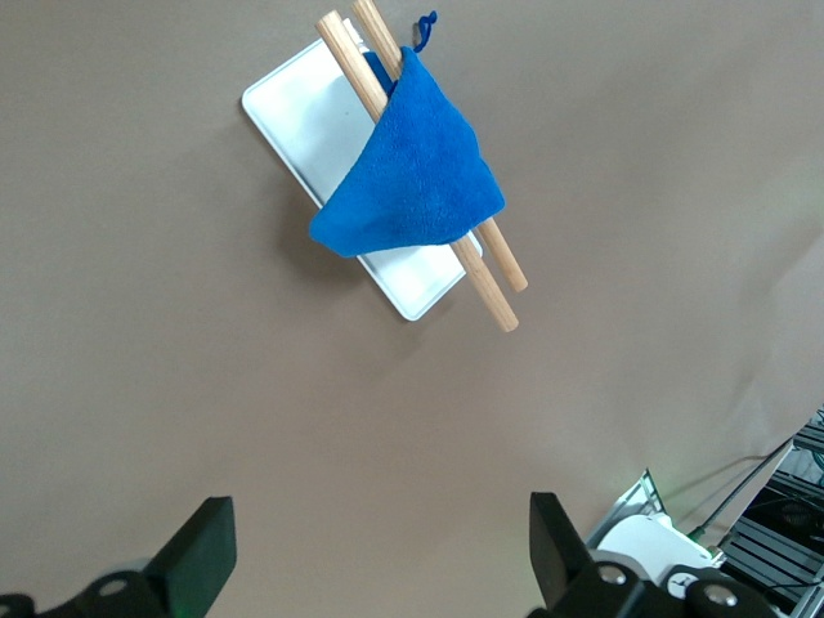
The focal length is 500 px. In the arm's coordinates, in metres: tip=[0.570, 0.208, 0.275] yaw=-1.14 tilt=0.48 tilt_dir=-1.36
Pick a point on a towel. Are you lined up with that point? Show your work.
Towel: pixel (419, 187)
Spot straight below the gripper: (249, 335)
Offset right in the image: about 0.090 m
Offset up in the image: about 0.112 m
Image right, in the arm's axes = (cos(yaw), sin(yaw)) = (cos(-1.14), sin(-1.14)) = (0.418, -0.909)
Image up, in the arm's axes = (-sin(yaw), cos(yaw)) = (0.909, 0.418)
Move = offset right * image right + offset up * image up = 0.090 * (0.418, -0.909) + 0.112 * (0.909, 0.418) = (0.139, -0.035) m
Goal = tip + move = (0.570, 0.208) + (0.139, -0.035) = (0.709, 0.173) m
Distance to move = sqrt(0.139^2 + (-0.035)^2) = 0.143 m
Lined up (within 0.02 m)? 0.143 >= 0.02, so no
